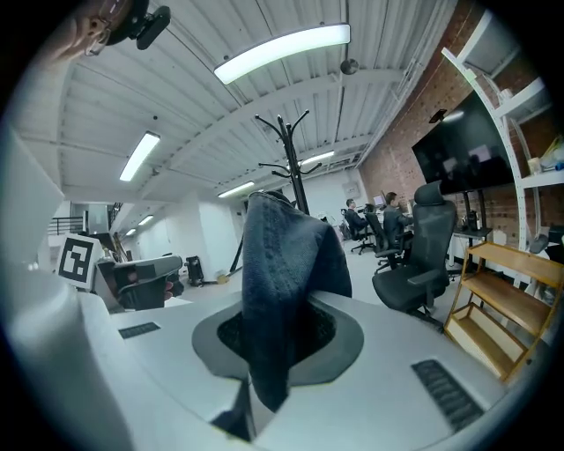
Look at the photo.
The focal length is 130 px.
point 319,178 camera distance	4.55 m
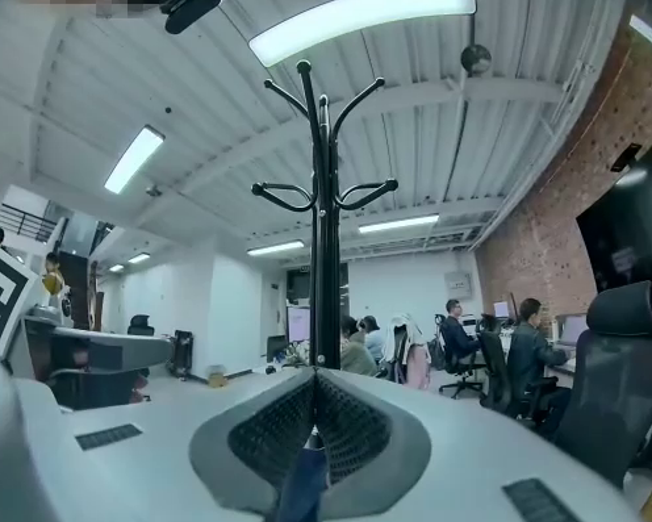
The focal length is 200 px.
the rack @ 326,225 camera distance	0.35 m
